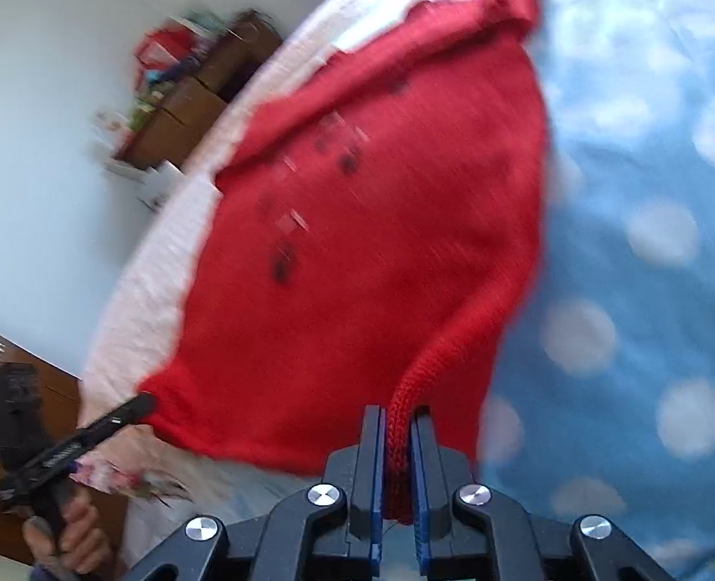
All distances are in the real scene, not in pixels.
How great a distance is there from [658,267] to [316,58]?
2.086 ft

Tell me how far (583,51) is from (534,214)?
5.41 inches

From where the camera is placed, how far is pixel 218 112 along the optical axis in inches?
72.07

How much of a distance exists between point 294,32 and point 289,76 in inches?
82.22

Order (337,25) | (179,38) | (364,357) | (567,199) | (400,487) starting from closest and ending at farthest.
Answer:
(400,487), (567,199), (364,357), (337,25), (179,38)

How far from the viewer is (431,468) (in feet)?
0.276

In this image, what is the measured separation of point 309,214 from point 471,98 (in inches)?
5.34

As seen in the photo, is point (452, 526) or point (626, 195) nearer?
point (452, 526)

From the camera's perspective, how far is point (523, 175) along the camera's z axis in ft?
0.543

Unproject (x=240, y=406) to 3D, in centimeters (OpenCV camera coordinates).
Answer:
(-8.3, 8.0, 26.0)

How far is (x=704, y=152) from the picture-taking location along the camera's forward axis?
0.365 feet

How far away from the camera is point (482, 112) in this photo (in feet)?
0.676

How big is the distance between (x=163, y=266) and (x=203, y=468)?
11.11 inches

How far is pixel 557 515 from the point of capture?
121 mm

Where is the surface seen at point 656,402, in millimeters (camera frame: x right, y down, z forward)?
(109, 40, 110)

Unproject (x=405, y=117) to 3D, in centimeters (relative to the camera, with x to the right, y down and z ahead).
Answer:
(3.1, -12.0, 25.4)

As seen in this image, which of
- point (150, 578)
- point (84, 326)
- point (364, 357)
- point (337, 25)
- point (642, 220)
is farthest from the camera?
point (84, 326)

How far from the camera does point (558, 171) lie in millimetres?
162

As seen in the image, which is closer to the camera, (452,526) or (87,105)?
(452,526)

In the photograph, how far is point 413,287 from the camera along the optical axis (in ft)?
0.629

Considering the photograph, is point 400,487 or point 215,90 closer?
point 400,487

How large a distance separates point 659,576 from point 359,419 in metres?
0.159

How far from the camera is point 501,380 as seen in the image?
0.516ft
